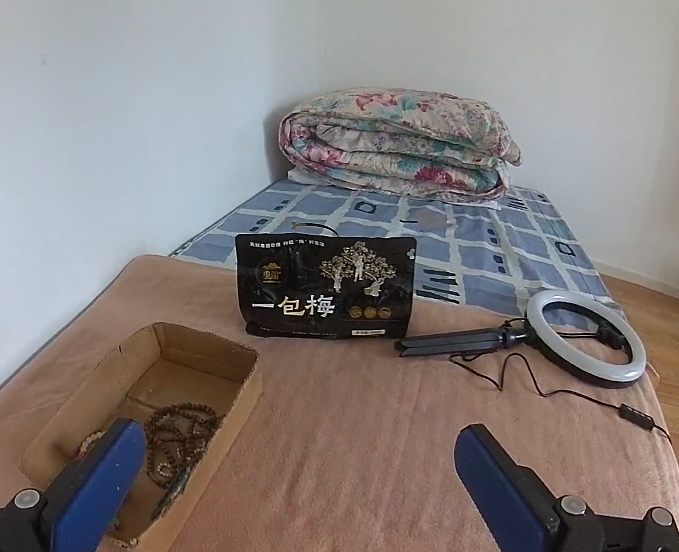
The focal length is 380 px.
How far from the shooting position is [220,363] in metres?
0.435

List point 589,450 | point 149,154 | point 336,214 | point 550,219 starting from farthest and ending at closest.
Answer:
point 550,219
point 336,214
point 149,154
point 589,450

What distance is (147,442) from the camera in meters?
0.334

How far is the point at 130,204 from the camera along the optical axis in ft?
2.092

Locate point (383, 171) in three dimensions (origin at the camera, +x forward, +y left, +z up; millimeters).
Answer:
(1125, -140, 323)

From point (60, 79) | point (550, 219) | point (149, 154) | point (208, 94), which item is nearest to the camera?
point (60, 79)

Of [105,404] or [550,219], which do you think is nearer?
[105,404]

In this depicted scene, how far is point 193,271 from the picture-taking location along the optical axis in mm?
656

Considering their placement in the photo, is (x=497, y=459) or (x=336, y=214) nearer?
(x=497, y=459)

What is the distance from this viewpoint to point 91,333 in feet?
1.615

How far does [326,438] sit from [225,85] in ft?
2.882

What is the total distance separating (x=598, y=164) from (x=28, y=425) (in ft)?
6.371

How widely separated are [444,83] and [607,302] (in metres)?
1.083

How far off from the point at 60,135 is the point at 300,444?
0.573 m

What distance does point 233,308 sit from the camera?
574 mm

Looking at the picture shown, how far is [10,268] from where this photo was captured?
1.290 ft

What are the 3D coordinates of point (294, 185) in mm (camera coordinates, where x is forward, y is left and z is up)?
(1197, 143, 297)

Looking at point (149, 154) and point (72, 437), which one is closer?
point (72, 437)

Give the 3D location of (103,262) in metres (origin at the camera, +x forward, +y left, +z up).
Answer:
(0.590, 0.429, 0.033)

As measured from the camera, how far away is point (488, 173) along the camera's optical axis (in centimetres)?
106.0

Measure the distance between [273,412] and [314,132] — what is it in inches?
37.30

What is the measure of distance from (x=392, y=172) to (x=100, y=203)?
2.720 ft

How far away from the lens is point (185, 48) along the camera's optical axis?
2.226 ft
